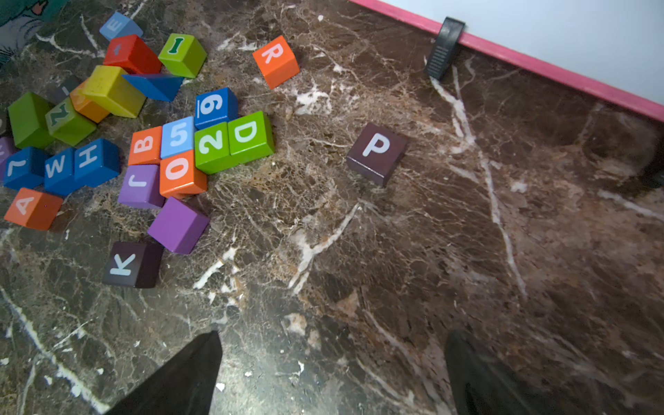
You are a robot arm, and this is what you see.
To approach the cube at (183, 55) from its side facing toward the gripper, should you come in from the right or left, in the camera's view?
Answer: right
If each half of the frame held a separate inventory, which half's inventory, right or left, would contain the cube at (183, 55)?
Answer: left
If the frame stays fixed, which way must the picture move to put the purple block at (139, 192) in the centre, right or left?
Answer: right
